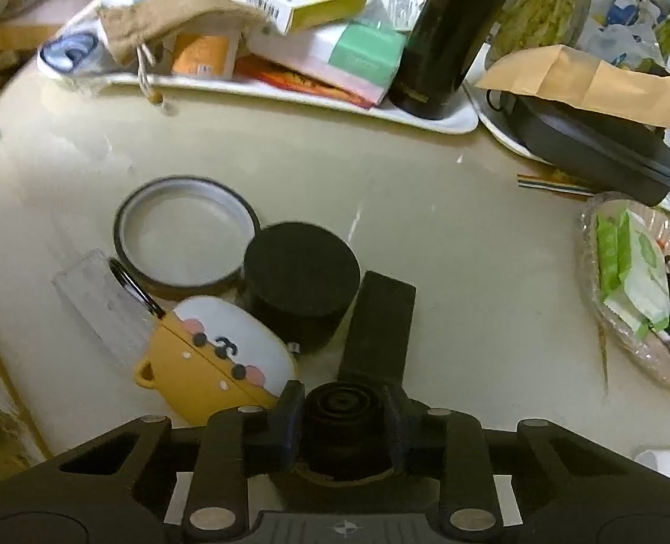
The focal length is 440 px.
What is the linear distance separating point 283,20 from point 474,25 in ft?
0.538

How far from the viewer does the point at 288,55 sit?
0.357 m

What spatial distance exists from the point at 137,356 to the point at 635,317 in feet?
1.129

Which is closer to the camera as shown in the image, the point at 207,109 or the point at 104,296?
the point at 104,296

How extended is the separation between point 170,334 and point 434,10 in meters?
0.341

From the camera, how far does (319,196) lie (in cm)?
30.6

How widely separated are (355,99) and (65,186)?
0.798ft

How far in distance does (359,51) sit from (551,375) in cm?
29.7

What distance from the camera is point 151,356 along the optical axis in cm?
18.0

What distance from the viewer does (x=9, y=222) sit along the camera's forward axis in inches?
8.83

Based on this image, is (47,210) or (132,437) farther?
(47,210)

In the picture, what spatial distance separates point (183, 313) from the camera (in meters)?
0.181

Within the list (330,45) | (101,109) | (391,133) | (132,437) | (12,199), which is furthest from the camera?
(391,133)

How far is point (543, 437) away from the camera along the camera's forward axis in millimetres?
75

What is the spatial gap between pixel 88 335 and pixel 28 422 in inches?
2.23

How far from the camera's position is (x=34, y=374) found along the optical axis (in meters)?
0.179

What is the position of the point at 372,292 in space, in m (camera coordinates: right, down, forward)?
(0.021, 0.012, 0.246)

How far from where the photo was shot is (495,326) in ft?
0.909

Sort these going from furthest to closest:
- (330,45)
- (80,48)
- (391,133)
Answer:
(391,133), (330,45), (80,48)

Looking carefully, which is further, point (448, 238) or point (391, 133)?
point (391, 133)

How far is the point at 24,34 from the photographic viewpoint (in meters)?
0.539

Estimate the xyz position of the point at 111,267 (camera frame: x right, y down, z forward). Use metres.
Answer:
(-0.120, -0.003, 0.216)

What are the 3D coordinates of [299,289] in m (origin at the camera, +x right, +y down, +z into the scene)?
(-0.016, 0.008, 0.202)
